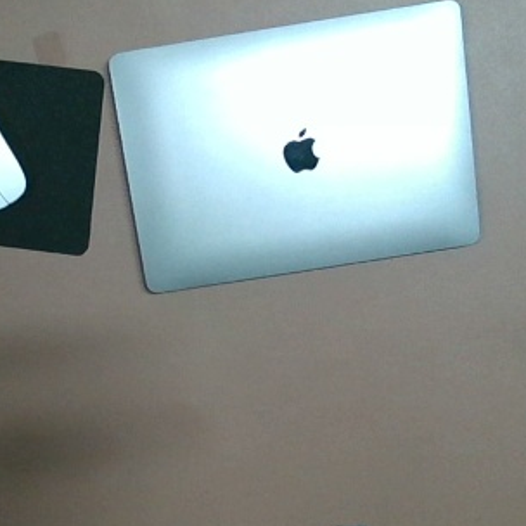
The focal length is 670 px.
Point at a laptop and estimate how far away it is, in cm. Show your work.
Pixel: (303, 146)
Edges: (126, 175), (469, 120)
Size in pixels = √((469 − 126)² + (175 − 120)²) = 347 px
Physical size ≈ 30.4 cm
Depth = focal length × physical size ÷ size in pixels = 670 × 30.4 ÷ 347 = 58.7 cm
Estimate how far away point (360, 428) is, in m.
0.63
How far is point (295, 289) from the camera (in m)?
0.61
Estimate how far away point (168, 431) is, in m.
0.63
